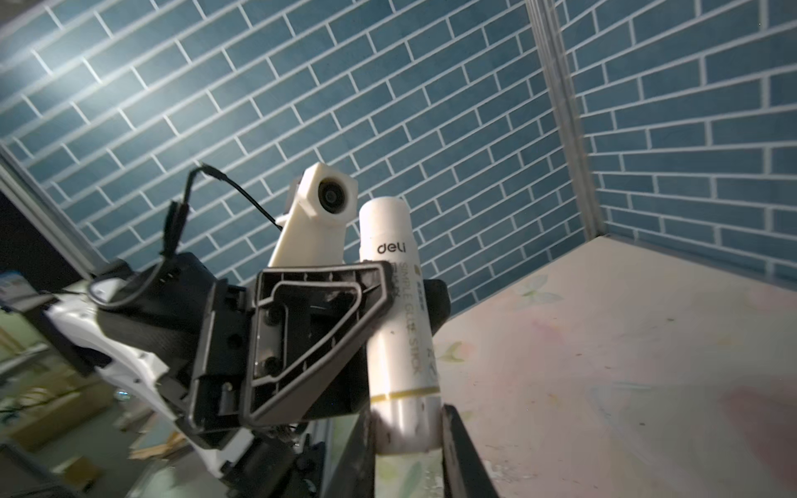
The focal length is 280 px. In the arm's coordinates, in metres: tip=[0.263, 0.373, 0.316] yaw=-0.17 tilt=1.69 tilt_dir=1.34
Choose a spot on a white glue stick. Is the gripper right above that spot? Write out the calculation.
White glue stick: at (402, 369)
Where the gripper would land: (402, 421)
Error right in the image: about 0.007 m
Error up in the image: about 0.005 m
Image right, in the arm's axes = (cos(yaw), sin(yaw)) = (cos(-0.17), sin(-0.17)) = (0.986, -0.169)
Image up, in the arm's axes = (-sin(yaw), cos(yaw)) = (0.169, 0.986)
Move = error right * image right + error up * image up = 0.007 * (0.986, -0.169) + 0.005 * (0.169, 0.986) = (0.008, 0.004) m
Target = tip + move = (0.263, 0.373) + (0.008, 0.004) = (0.271, 0.377) m
Length of the move = sqrt(0.008^2 + 0.004^2) = 0.009 m
Lined up (within 0.02 m)? 0.009 < 0.02, so yes
